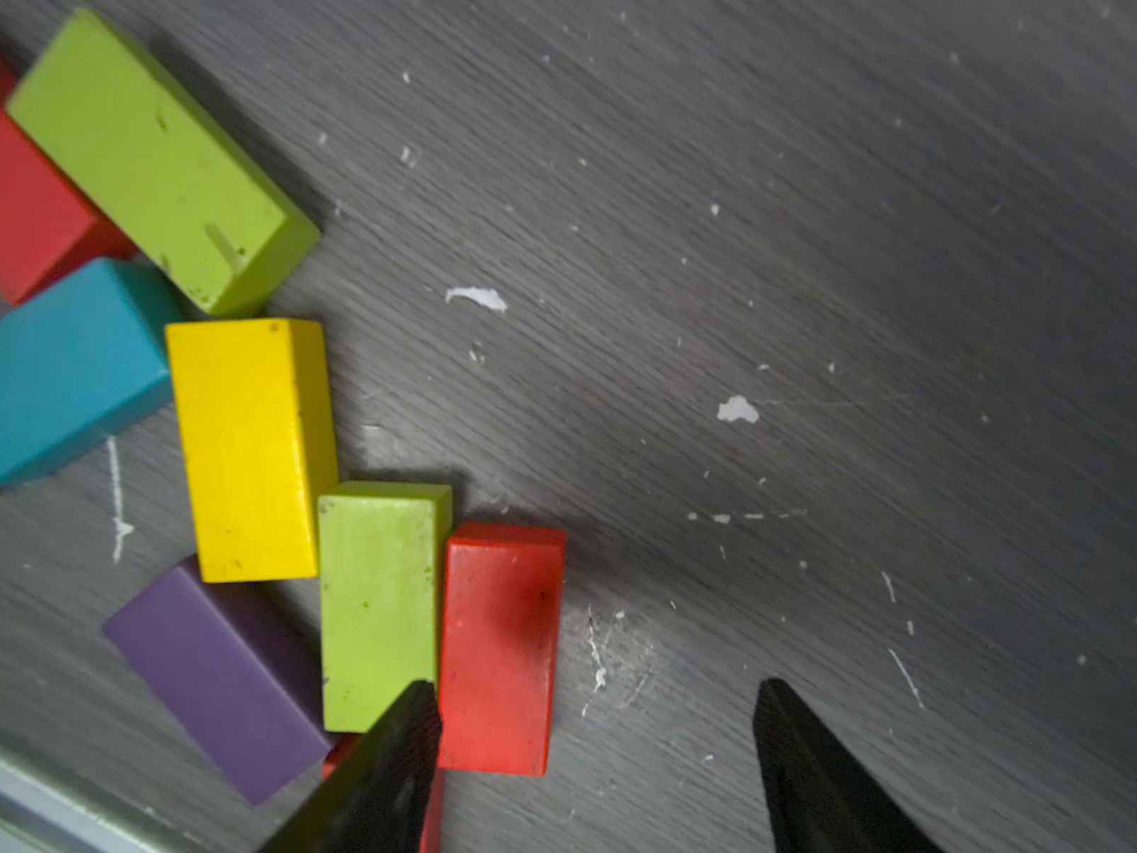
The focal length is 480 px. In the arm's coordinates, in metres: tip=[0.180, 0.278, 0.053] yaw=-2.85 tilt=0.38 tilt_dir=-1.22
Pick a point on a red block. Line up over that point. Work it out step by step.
Red block: at (499, 650)
Spot straight below the gripper: (614, 612)
Error right in the picture ≈ -0.028 m
Error up in the picture ≈ -0.004 m
Picture right, in the arm's axes = (cos(yaw), sin(yaw)) = (cos(-2.85), sin(-2.85)) = (-0.958, -0.287)
Picture up, in the arm's axes = (-sin(yaw), cos(yaw)) = (0.287, -0.958)
Move = error right × picture right + error up × picture up = -0.028 × (-0.958, -0.287) + (-0.004) × (0.287, -0.958) = (0.026, 0.012) m
Target = tip + move = (0.180, 0.278) + (0.026, 0.012) = (0.206, 0.290) m
Distance to move = √(0.026² + 0.012²) = 0.029 m
Lined up already (within 0.02 m)? 0.029 ≥ 0.02, so no
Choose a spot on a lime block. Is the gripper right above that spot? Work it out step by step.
Lime block: at (375, 598)
Spot straight below the gripper: (614, 612)
Error right in the picture ≈ -0.059 m
Error up in the picture ≈ 0.008 m
Picture right, in the arm's axes = (cos(yaw), sin(yaw)) = (cos(-2.85), sin(-2.85)) = (-0.958, -0.287)
Picture up, in the arm's axes = (-sin(yaw), cos(yaw)) = (0.287, -0.958)
Move = error right × picture right + error up × picture up = -0.059 × (-0.958, -0.287) + 0.008 × (0.287, -0.958) = (0.059, 0.009) m
Target = tip + move = (0.180, 0.278) + (0.059, 0.009) = (0.239, 0.287) m
Distance to move = √(0.059² + 0.009²) = 0.060 m
Lined up (within 0.02 m)? 0.060 ≥ 0.02, so no
